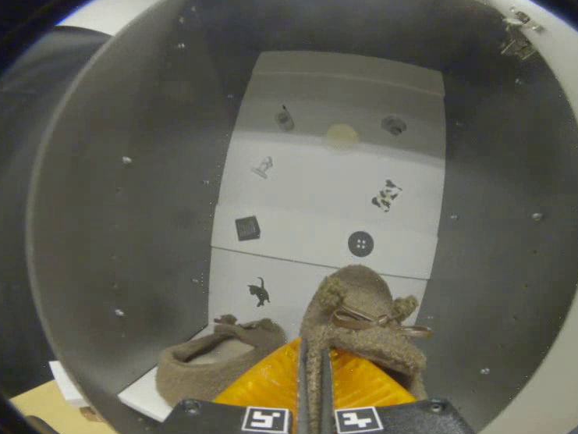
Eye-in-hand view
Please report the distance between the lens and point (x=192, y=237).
0.337 m.
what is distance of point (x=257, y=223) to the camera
0.383 m.
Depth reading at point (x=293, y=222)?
0.373 m.
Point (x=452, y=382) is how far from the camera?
0.163 m.
